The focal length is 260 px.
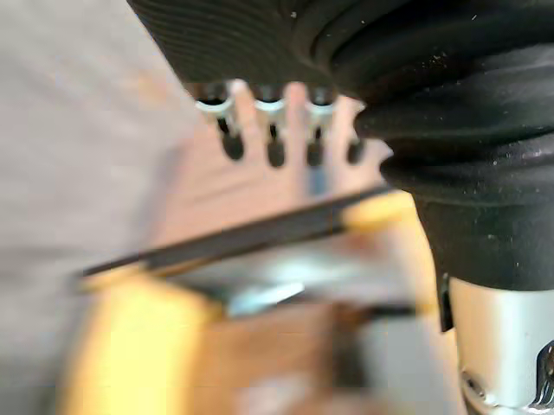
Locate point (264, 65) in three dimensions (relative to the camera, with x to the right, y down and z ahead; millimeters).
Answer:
(-6, -49, 85)

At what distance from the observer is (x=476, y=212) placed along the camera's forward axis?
63 mm

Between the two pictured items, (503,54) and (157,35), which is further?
(157,35)

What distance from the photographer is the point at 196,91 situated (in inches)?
4.92

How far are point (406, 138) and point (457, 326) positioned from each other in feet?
0.258

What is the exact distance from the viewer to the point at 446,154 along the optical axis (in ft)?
0.208

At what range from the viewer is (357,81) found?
7.1 centimetres

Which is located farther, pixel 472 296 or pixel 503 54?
pixel 472 296

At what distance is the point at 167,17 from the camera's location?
7.8cm

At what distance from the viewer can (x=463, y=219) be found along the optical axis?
66mm

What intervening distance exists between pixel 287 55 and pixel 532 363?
12.5 cm

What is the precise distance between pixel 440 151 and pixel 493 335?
6.5 centimetres

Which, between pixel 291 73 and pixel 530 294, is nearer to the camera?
pixel 530 294

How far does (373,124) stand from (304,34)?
0.096 feet

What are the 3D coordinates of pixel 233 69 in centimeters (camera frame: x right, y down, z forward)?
(-1.7, -5.0, 8.8)

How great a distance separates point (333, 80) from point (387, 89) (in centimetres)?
1.9

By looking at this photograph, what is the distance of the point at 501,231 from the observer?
6.1 cm

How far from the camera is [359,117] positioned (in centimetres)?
7.6

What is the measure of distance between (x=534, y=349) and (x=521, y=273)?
3.8 cm

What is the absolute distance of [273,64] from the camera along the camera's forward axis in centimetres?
8.4

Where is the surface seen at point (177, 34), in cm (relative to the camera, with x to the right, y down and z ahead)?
(-3.4, -5.8, 8.4)
